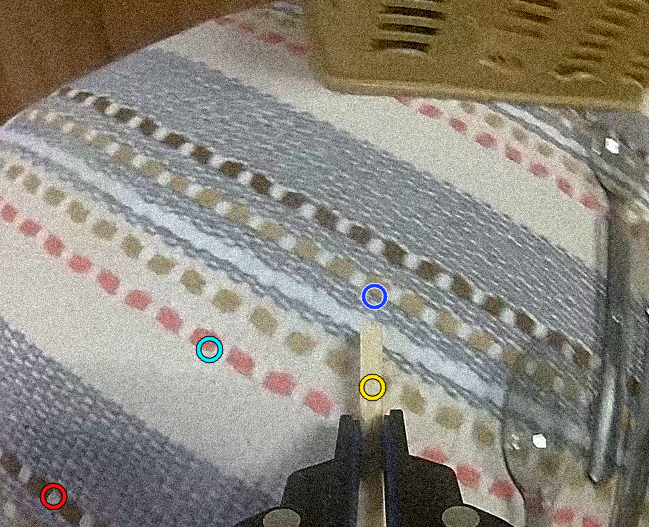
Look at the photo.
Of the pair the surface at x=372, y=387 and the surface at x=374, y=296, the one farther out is the surface at x=374, y=296.
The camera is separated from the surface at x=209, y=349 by 13.9cm.
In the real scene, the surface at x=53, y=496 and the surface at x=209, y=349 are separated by 7.0cm, point to point.
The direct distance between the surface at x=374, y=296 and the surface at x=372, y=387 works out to 3.2cm.
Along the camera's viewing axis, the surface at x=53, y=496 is 11.4cm out.
